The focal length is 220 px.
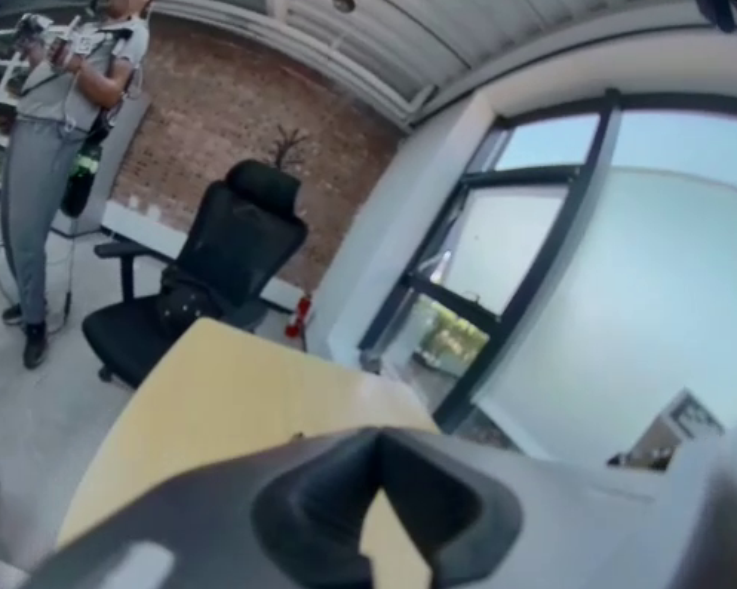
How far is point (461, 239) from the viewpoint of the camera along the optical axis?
4.789ft

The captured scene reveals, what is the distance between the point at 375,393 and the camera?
1.773 feet

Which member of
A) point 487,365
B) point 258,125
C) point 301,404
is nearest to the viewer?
point 301,404

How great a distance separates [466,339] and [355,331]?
830mm

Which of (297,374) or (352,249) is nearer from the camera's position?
(297,374)

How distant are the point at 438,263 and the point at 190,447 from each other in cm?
163.7

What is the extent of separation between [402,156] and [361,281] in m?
1.56

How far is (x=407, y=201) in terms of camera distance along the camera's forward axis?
151.2 centimetres

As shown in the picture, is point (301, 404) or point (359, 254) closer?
point (301, 404)

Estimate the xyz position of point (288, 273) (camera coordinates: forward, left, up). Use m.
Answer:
(2.537, 0.931, 0.250)

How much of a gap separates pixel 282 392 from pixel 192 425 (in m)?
0.17

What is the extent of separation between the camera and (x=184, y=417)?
0.22 m

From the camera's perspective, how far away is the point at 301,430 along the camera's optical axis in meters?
0.31

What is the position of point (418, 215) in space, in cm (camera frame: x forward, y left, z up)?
(155.3, -35.8, 57.0)

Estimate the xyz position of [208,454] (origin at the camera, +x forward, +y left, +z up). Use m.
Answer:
(0.196, 0.196, -0.187)

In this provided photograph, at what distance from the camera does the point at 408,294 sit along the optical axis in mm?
1673

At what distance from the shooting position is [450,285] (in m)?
1.37

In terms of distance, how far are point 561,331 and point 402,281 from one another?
3.586 feet

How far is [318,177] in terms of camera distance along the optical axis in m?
2.31

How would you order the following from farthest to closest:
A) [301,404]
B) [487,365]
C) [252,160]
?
[252,160]
[487,365]
[301,404]

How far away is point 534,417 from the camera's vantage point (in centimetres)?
63.1

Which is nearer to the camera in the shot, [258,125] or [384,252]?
[384,252]

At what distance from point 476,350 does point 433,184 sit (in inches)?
46.73
